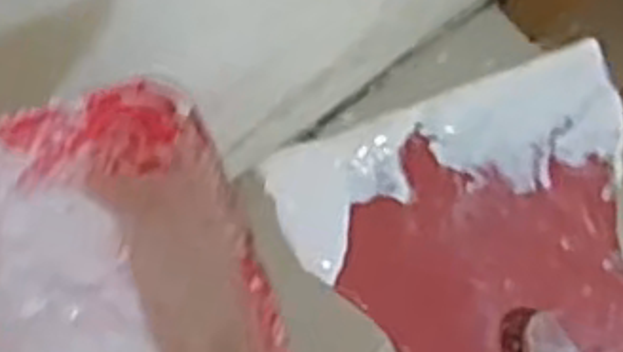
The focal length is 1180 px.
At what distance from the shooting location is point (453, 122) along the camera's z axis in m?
0.387

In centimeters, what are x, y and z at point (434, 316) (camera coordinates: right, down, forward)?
(3.9, 4.5, 37.8)

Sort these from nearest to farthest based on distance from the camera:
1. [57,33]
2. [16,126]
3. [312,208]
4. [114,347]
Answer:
[312,208] → [16,126] → [114,347] → [57,33]

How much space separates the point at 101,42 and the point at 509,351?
0.470 meters

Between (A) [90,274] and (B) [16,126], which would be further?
(A) [90,274]

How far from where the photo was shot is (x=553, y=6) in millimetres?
1510

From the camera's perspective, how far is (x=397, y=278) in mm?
377

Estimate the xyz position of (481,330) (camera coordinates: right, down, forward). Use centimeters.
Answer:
(5.5, 4.9, 37.9)

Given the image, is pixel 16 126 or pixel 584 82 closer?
pixel 584 82

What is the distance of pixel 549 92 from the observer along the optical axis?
393 mm

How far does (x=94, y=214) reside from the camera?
1.642ft

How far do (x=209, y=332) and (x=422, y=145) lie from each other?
0.144 meters

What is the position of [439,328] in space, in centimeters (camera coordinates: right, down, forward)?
(4.1, 4.9, 37.8)

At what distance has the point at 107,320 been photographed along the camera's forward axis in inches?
19.29

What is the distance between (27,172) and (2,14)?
21.5cm

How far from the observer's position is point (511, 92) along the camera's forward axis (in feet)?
1.288

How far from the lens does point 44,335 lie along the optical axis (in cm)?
48.3

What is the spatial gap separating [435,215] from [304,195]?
0.043m

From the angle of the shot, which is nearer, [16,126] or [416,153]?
[416,153]

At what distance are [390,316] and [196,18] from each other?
1.616 ft

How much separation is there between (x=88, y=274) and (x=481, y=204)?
189 mm

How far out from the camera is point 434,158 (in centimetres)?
38.3

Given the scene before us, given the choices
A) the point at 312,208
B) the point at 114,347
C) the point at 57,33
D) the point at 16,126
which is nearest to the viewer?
the point at 312,208
